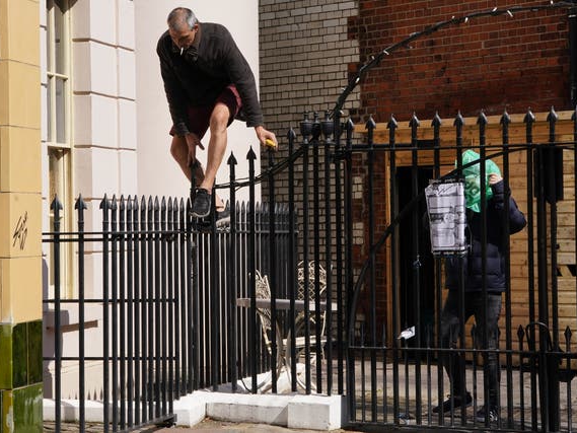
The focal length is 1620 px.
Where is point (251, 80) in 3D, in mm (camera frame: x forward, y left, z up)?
(12732, 287, 1066)

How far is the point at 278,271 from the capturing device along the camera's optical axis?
14.3 meters

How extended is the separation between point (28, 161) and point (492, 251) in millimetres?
3888

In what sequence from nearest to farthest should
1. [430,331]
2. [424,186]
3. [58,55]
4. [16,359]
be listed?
1. [16,359]
2. [430,331]
3. [58,55]
4. [424,186]

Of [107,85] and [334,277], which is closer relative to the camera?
[107,85]

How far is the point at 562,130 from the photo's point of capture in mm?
16693

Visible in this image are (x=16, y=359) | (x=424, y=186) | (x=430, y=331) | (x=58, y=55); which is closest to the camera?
(x=16, y=359)

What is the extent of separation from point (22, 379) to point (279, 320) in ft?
13.7

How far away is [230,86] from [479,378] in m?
4.21

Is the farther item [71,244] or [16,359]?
[71,244]

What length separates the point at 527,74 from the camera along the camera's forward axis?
19.3 m

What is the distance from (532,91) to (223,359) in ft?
25.8

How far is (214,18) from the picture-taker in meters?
16.2

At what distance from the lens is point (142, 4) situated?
15.4m

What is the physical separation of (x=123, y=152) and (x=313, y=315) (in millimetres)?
2392

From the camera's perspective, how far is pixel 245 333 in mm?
13022

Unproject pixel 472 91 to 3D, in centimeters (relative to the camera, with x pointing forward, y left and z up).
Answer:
(1976, -223, 152)

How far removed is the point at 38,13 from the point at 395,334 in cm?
348

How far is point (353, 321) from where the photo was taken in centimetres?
1143

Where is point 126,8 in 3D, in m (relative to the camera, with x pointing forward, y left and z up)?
(15.00, 1.50, 1.92)

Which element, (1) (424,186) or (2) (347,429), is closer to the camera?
(2) (347,429)

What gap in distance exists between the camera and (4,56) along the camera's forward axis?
882 centimetres

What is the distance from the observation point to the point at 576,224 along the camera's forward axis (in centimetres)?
1052
